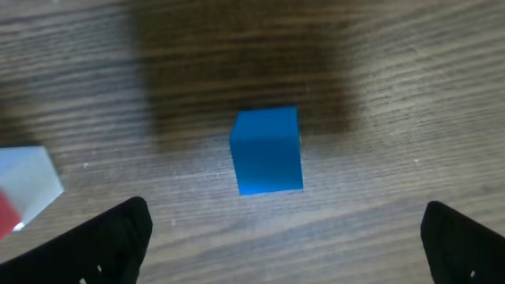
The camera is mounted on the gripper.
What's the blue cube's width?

approximately 25 mm

